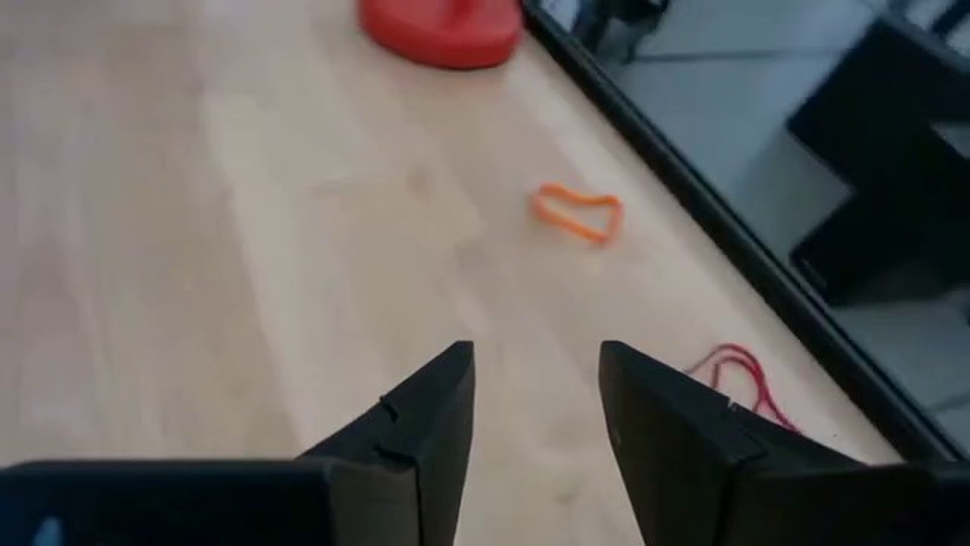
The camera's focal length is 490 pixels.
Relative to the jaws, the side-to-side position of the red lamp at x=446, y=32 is 4.5 centimetres to the left.
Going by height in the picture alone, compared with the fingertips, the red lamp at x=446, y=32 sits higher.
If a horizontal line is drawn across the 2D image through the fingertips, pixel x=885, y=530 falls below it.
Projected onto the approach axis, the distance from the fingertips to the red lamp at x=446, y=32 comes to 33.9 centimetres.
